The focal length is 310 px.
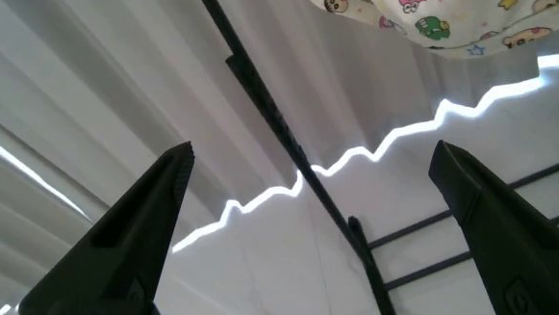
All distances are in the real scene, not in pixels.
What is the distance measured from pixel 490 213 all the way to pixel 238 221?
1.144 meters

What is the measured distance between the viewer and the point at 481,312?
27.78 inches

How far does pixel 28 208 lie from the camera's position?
128.6 cm

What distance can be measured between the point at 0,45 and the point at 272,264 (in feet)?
3.423

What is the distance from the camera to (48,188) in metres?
1.231

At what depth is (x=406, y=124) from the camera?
119.7 centimetres

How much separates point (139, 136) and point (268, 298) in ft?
2.346

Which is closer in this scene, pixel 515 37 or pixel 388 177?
pixel 515 37

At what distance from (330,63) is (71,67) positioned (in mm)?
819

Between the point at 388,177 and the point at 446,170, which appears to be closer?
the point at 446,170

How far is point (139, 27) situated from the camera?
0.929 metres

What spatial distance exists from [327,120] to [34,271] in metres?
1.550

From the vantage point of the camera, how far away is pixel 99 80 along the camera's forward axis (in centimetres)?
100.3

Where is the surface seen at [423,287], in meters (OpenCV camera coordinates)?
(0.376, 0.339, 0.797)

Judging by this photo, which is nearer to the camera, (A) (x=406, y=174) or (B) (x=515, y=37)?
(B) (x=515, y=37)

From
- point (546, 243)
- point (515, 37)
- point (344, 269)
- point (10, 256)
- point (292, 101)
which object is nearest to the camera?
point (546, 243)

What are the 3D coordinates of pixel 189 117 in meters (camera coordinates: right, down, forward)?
(-0.321, -0.143, 1.120)

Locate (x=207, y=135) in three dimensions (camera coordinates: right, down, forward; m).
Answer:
(-0.268, -0.082, 1.172)

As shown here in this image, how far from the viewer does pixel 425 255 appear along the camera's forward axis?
2.789 ft

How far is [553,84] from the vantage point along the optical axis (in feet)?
3.397

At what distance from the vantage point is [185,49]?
0.975 meters

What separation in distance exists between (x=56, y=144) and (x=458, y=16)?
1260 millimetres

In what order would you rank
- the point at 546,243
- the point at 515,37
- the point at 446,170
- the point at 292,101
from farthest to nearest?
the point at 292,101 > the point at 515,37 > the point at 446,170 > the point at 546,243
